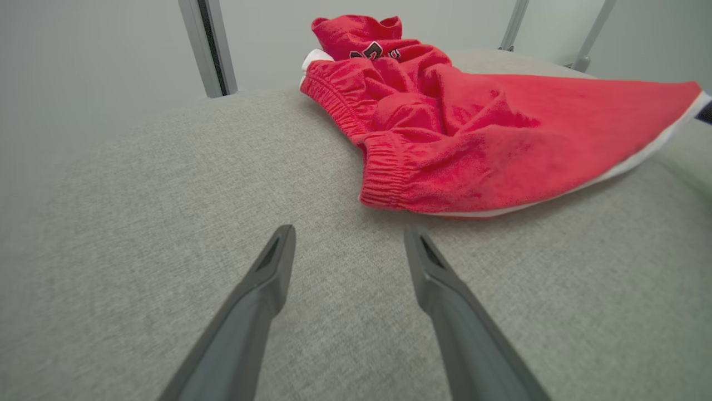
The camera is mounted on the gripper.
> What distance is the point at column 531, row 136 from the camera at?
14.7 cm
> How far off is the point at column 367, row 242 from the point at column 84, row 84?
58.4 cm
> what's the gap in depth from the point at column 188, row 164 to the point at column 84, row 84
24.9 cm
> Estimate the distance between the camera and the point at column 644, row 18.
77.7 cm
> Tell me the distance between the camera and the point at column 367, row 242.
13.8 cm
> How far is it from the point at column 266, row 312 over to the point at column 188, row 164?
14.9 cm
